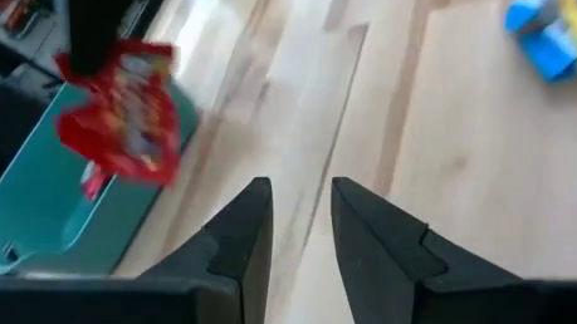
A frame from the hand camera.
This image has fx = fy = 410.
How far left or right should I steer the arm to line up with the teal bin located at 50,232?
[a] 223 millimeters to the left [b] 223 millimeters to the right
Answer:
[a] 223 millimeters to the left
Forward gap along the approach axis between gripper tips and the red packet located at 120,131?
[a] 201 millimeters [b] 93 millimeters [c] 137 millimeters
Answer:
[b] 93 millimeters
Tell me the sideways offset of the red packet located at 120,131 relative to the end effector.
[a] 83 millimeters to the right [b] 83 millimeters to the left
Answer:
[b] 83 millimeters to the left
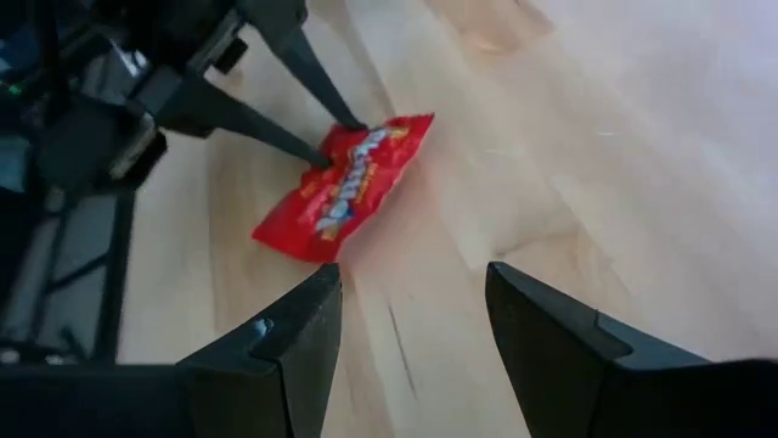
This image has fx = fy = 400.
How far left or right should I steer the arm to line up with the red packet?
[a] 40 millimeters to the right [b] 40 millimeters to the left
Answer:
[b] 40 millimeters to the left
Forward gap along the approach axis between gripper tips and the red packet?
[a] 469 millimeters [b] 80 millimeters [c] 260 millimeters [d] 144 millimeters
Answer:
[b] 80 millimeters
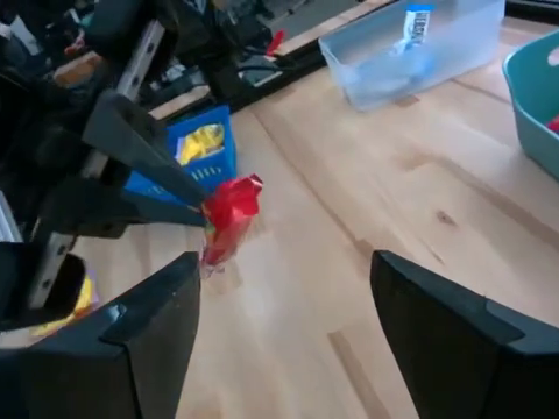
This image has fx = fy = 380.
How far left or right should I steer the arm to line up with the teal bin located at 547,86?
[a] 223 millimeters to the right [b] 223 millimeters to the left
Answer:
[a] 223 millimeters to the right
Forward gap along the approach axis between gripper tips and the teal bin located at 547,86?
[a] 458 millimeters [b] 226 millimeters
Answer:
[b] 226 millimeters
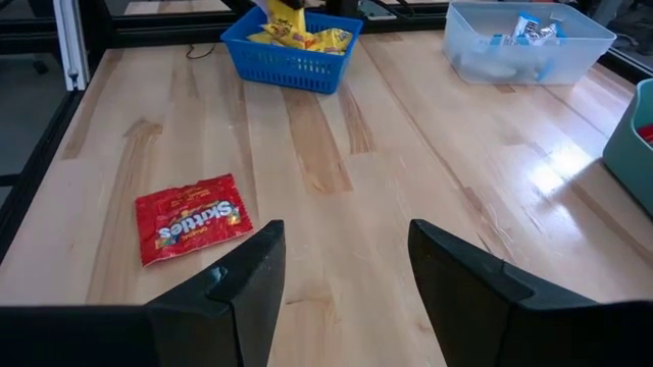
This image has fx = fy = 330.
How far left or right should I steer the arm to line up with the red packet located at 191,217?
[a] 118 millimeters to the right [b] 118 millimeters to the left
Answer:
[b] 118 millimeters to the left
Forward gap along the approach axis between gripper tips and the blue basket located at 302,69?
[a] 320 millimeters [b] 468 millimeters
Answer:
[a] 320 millimeters
